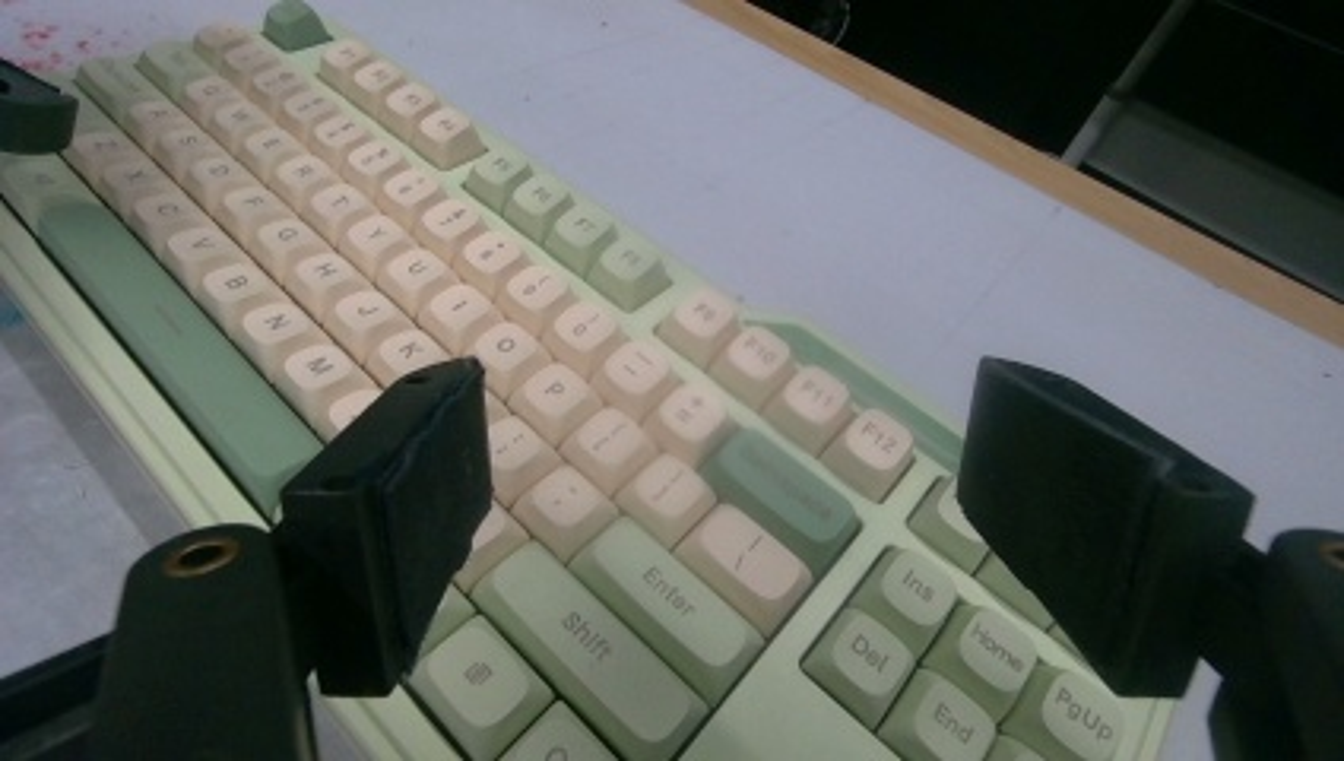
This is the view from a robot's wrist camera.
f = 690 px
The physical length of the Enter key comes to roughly 1.6 inches.
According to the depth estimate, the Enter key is 5.6 inches from the camera.
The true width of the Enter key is 0.6 inches.
